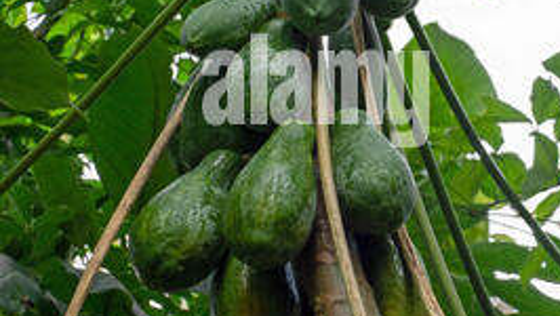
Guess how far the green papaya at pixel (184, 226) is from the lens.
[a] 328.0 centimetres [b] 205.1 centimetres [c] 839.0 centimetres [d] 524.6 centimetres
[b]
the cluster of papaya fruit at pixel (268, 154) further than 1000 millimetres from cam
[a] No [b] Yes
[b]
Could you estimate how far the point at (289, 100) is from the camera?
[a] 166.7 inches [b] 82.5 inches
[b]
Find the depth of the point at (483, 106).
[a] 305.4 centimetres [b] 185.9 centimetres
[a]
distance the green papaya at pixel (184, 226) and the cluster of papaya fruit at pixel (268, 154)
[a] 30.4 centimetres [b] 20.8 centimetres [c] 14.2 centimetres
[c]
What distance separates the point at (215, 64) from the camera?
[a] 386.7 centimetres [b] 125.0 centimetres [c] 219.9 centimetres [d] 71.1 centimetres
[c]
